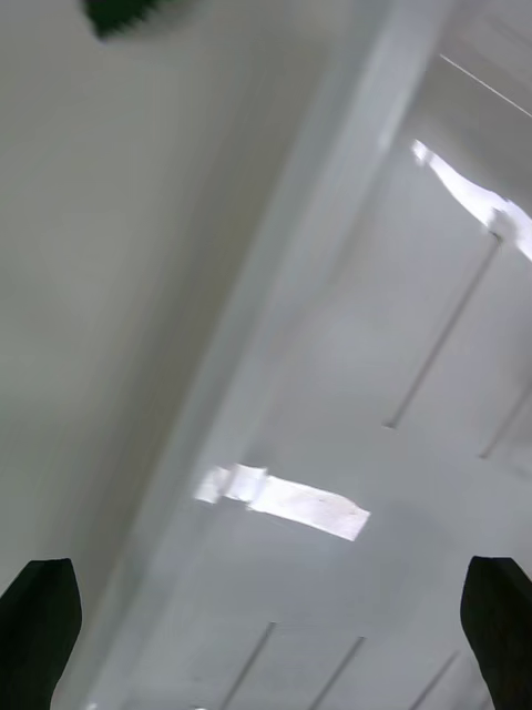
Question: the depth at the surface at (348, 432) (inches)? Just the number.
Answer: 6.4

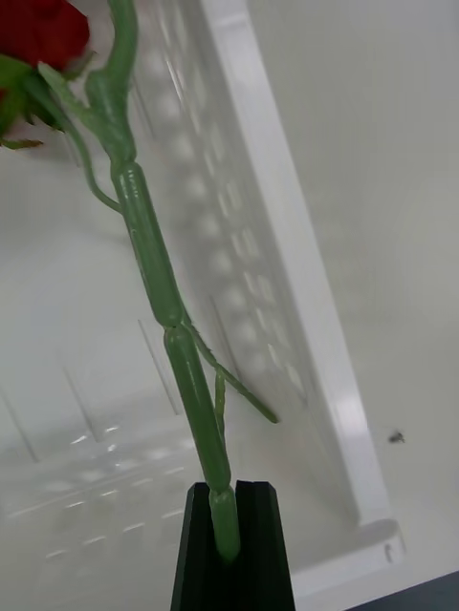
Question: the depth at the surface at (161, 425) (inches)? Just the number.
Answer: 10.7

